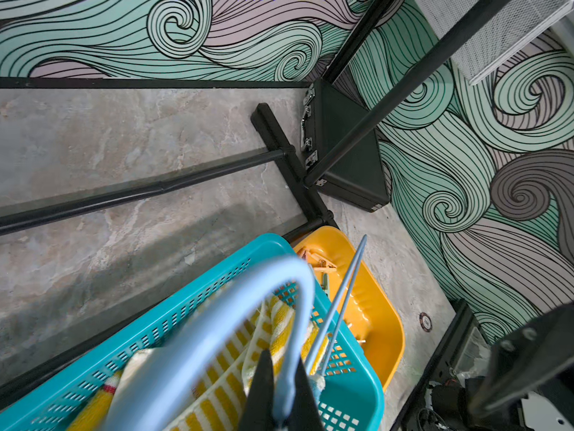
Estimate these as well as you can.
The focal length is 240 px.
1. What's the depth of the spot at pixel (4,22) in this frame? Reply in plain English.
Looking through the camera, the spot at pixel (4,22) is about 0.309 m away.
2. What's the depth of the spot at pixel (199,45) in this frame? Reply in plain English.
Looking through the camera, the spot at pixel (199,45) is about 0.483 m away.
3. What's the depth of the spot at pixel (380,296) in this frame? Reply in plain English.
Looking through the camera, the spot at pixel (380,296) is about 0.451 m away.
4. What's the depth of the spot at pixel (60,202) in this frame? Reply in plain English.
Looking through the camera, the spot at pixel (60,202) is about 0.307 m away.
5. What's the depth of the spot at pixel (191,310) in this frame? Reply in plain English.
Looking through the camera, the spot at pixel (191,310) is about 0.282 m away.
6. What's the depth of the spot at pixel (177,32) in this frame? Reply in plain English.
Looking through the camera, the spot at pixel (177,32) is about 0.438 m away.
